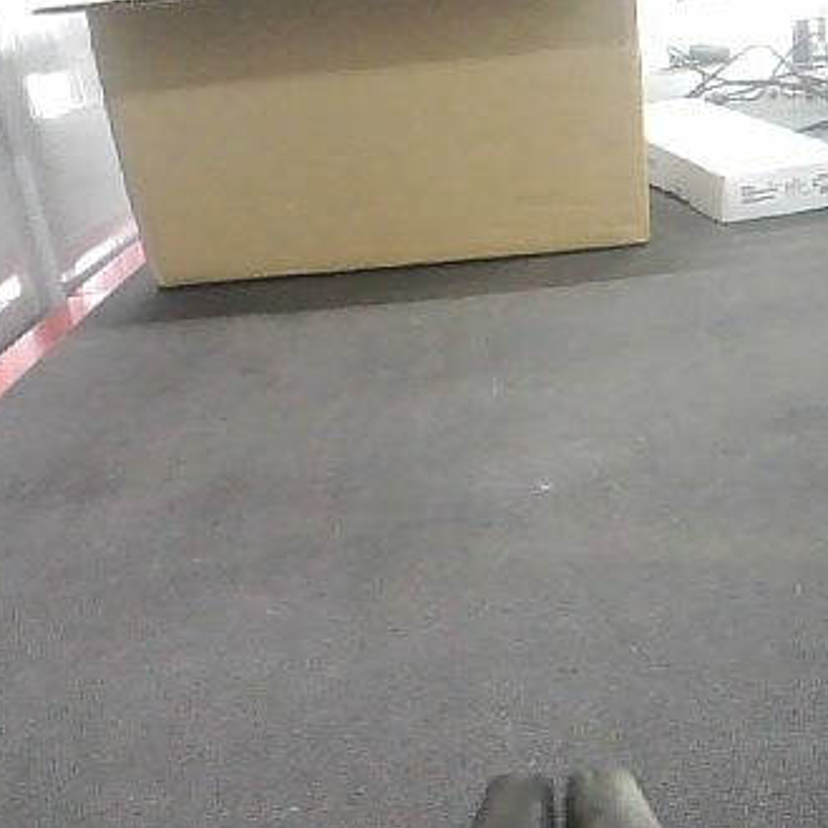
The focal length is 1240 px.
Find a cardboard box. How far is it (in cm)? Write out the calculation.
Pixel: (295, 132)
Edges: (117, 139), (640, 139)
Apparent size = 640 - 117 = 523 px
Real size: about 45.3 cm
Distance = focal length * real size / apparent size = 1240 * 45.3 / 523 = 107.4 cm
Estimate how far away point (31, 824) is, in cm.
41.7
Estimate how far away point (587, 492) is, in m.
0.623
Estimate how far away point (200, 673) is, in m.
0.497
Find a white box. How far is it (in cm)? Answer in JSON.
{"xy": [731, 164], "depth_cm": 119.8}
